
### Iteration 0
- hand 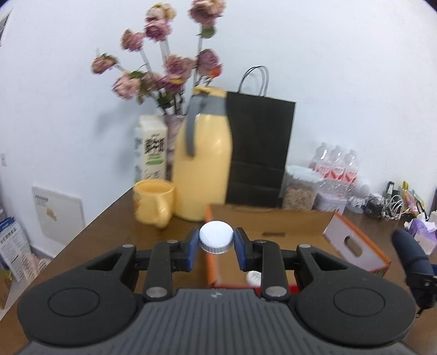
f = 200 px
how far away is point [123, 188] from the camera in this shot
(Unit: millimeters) Around 759 mm.
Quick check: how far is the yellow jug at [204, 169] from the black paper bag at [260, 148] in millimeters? Around 205 mm.
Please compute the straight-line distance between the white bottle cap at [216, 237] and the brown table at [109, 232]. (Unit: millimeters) Around 342 mm.
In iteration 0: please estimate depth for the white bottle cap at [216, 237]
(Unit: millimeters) Around 135 mm.

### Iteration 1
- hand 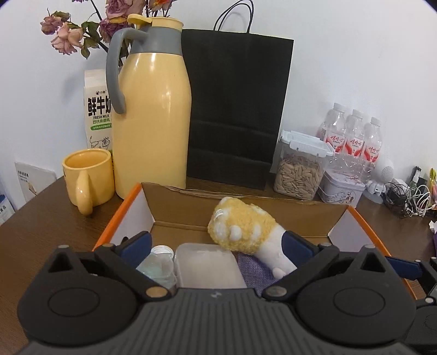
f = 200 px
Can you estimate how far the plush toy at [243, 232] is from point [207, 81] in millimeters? Around 313 mm.
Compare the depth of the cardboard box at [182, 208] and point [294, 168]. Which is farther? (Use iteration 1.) Point [294, 168].
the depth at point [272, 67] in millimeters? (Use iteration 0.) Around 586 mm.

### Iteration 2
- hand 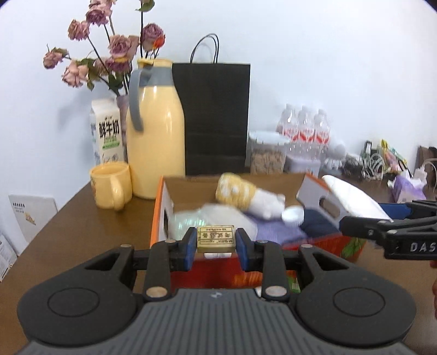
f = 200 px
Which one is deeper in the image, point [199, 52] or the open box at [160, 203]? Point [199, 52].
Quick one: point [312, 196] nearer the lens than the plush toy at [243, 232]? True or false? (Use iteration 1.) False.
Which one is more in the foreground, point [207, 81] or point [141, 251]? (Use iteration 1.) Point [141, 251].
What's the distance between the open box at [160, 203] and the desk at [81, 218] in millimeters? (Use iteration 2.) Around 207 mm.
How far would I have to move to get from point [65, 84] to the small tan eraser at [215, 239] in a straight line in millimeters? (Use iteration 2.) Around 811 mm.
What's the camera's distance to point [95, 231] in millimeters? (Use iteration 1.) Around 259 mm.
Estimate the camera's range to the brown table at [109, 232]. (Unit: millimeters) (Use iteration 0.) Around 381 mm.
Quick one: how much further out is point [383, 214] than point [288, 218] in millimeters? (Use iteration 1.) Around 116 mm.
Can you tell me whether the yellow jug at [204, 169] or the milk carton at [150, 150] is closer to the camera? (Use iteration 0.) The yellow jug.
